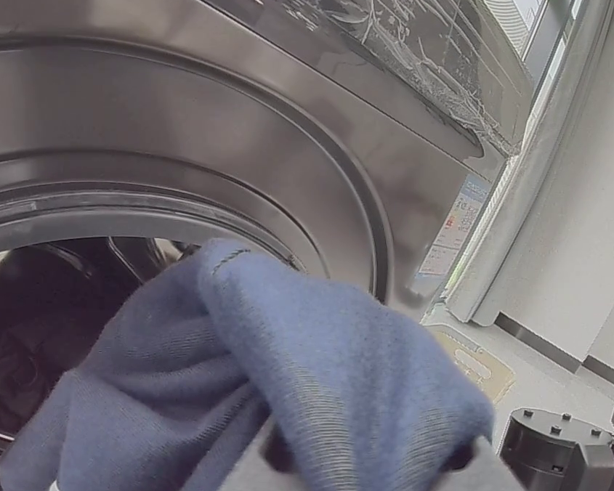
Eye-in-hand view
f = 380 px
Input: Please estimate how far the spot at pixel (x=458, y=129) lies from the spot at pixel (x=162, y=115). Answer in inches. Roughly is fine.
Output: 9 inches.
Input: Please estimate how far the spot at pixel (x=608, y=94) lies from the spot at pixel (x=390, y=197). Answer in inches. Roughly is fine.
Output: 97 inches.
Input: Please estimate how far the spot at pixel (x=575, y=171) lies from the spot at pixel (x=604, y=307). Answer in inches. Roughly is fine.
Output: 33 inches.
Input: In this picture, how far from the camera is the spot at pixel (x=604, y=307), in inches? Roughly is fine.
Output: 73 inches.
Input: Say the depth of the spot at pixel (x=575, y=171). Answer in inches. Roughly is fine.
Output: 75 inches.
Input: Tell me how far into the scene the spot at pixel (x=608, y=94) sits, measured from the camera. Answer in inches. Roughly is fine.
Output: 68 inches.
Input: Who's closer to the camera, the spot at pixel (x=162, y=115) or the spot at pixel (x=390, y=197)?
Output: The spot at pixel (x=162, y=115).
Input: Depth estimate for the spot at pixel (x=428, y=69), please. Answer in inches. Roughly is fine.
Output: 8 inches.
